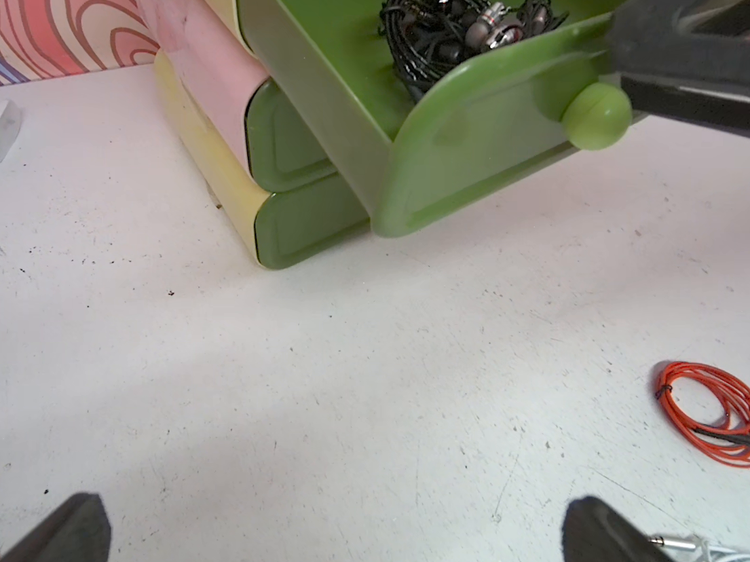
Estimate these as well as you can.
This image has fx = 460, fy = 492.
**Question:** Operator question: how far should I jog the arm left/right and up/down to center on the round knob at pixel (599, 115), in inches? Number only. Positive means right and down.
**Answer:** [+3.5, -2.3]

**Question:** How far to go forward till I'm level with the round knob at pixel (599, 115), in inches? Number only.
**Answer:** 4.1

